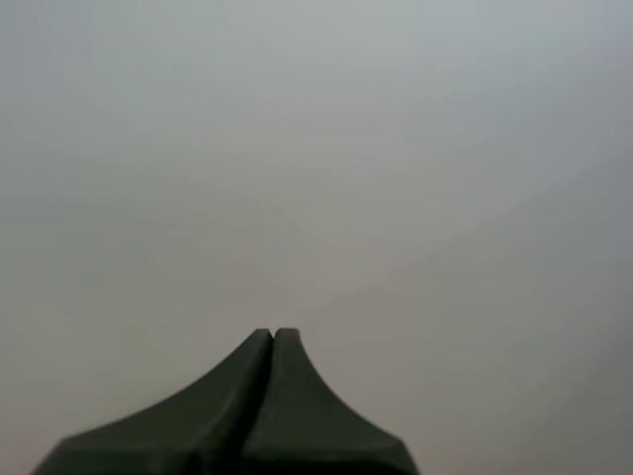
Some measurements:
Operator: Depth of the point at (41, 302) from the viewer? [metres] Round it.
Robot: Measured from the camera, the point at (41, 302) is 0.40 metres away.
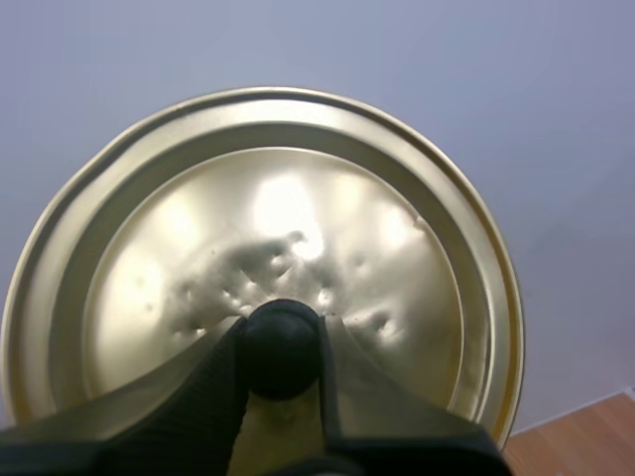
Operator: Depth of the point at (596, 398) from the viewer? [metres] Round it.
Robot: Measured from the camera, the point at (596, 398) is 0.51 metres away.
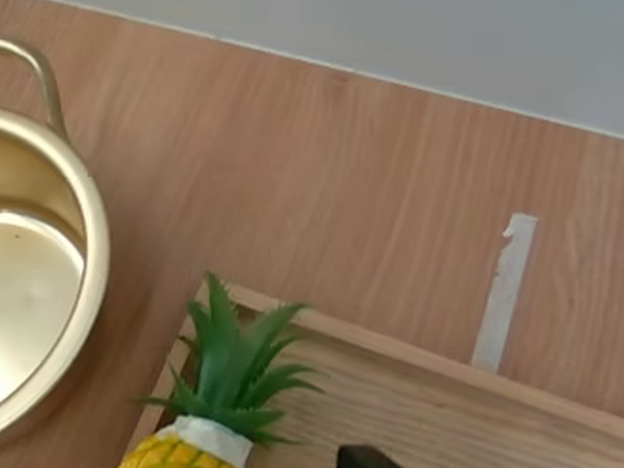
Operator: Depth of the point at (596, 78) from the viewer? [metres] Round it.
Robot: Measured from the camera, the point at (596, 78) is 0.37 metres away.
